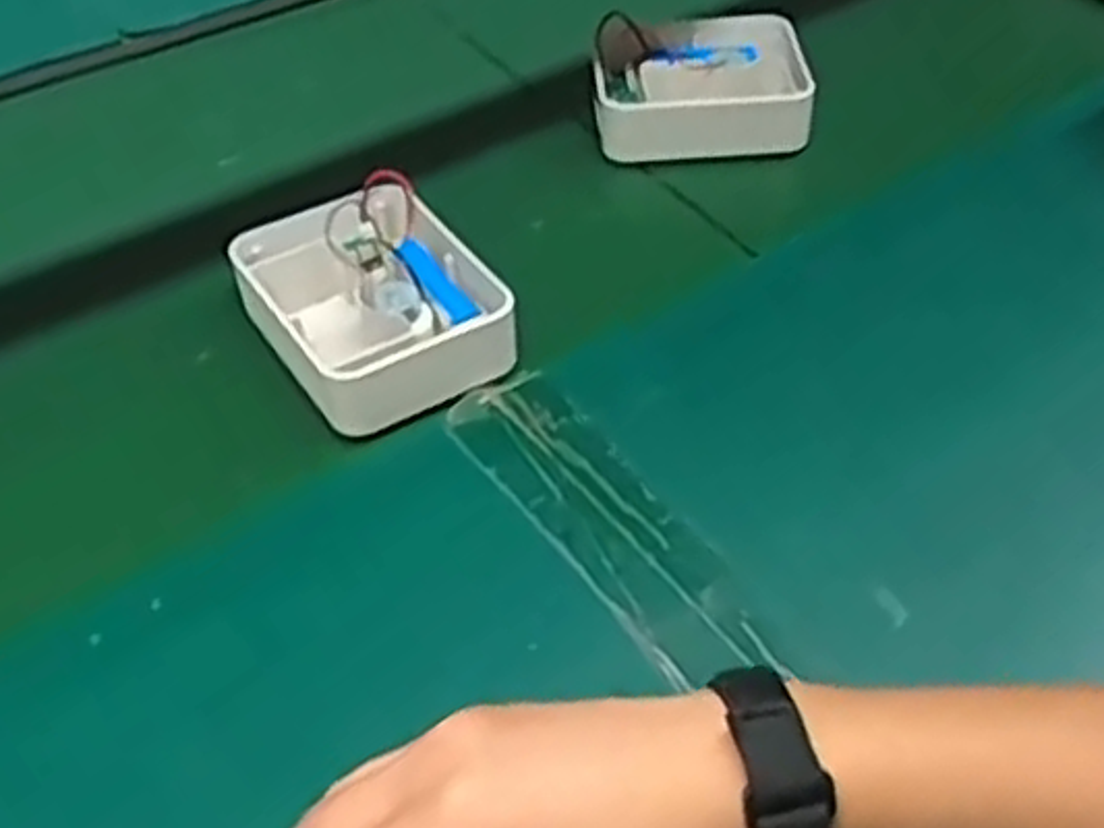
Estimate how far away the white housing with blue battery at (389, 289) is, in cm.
62.5
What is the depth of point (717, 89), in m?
0.763
